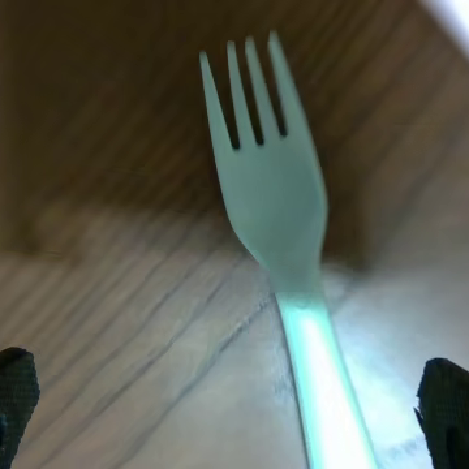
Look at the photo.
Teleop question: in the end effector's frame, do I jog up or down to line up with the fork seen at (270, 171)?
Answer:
Up
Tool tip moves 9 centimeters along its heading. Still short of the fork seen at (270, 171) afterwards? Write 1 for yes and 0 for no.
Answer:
0
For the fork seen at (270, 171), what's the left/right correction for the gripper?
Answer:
Right by 1.2 centimeters
